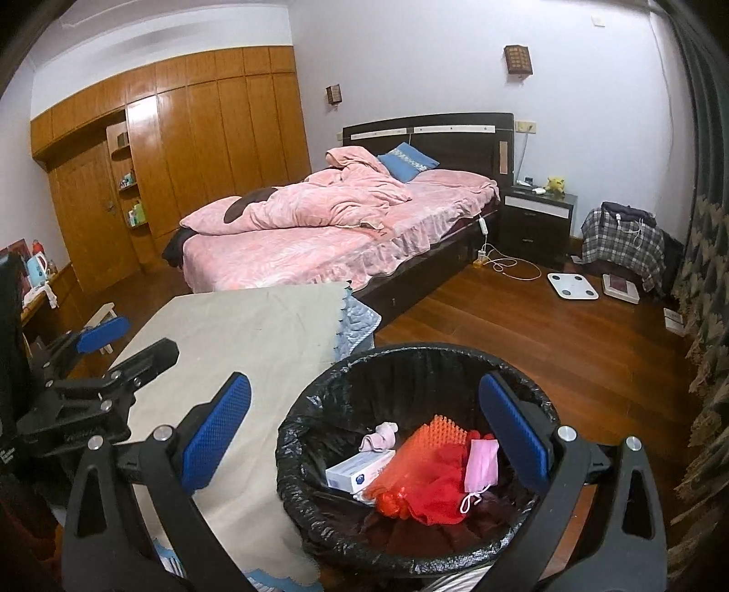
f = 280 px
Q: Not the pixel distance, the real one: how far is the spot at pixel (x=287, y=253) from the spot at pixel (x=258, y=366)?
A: 0.67 m
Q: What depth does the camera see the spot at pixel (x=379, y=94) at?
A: 2.28 m
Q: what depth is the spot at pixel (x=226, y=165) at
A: 2.81 m
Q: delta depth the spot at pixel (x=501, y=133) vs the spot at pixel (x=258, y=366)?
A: 1.20 m
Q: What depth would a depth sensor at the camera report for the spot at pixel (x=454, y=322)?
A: 1.28 m
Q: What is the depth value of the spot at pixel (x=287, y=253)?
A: 1.04 m
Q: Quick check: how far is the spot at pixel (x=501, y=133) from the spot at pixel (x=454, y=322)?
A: 1.53 m
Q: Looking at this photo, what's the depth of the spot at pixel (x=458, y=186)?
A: 1.75 m
